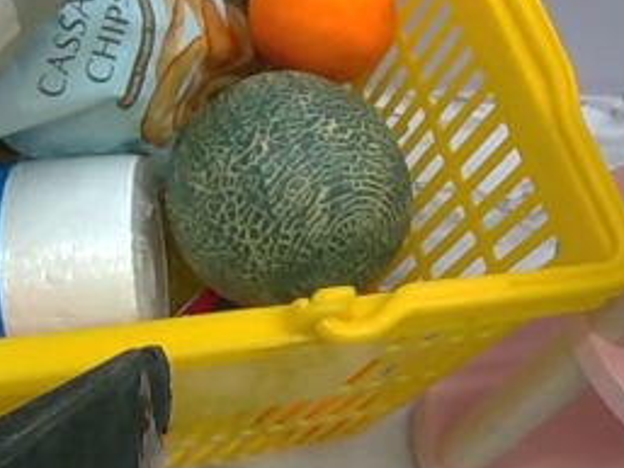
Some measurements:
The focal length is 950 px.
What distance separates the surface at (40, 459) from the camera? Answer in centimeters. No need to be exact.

11

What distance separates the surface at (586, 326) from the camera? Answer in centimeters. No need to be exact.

41

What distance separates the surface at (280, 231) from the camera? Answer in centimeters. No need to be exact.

44

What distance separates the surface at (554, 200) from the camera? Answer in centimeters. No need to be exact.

41

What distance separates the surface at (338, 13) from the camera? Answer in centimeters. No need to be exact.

48

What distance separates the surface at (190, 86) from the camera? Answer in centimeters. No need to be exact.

48

